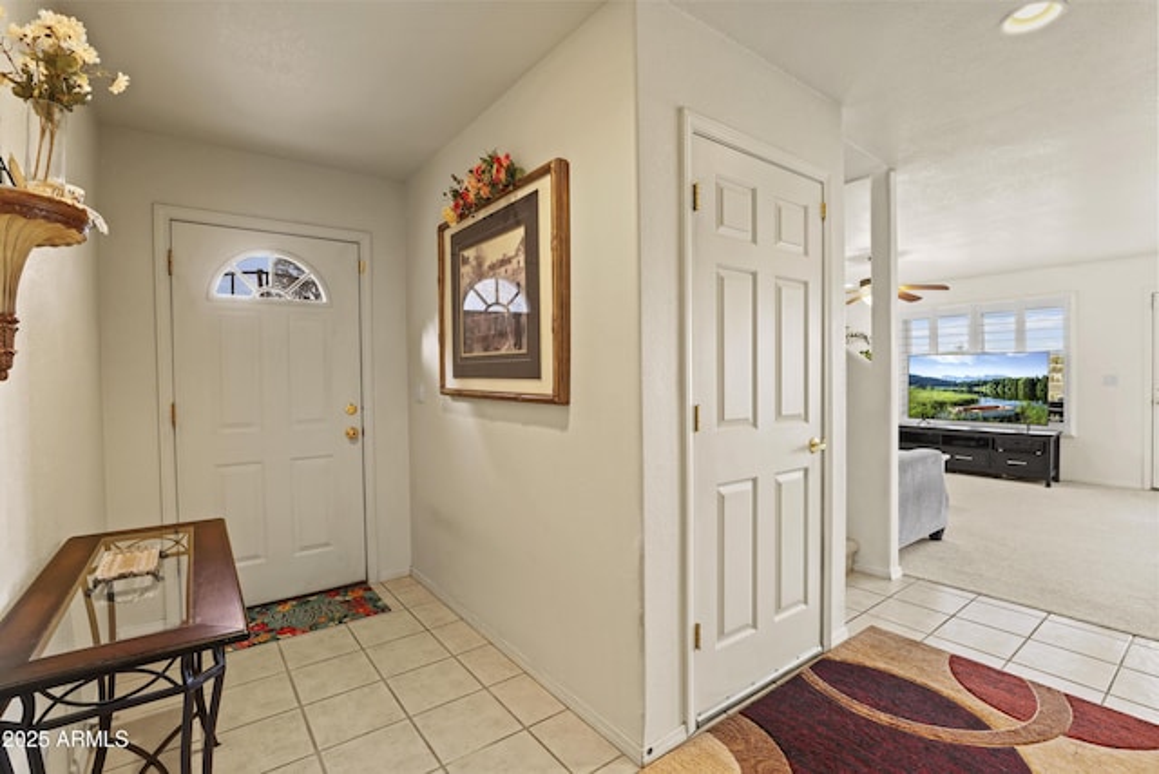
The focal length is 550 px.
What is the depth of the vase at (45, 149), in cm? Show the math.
Edge pixels: (48, 102), (45, 193)
True size ≈ 18.7 cm
Size in the image = √((48 − 45)² + (193 − 102)²) = 91 px
Depth = focal length × true size / size in the image = 550 × 18.7 / 91 = 113.0 cm
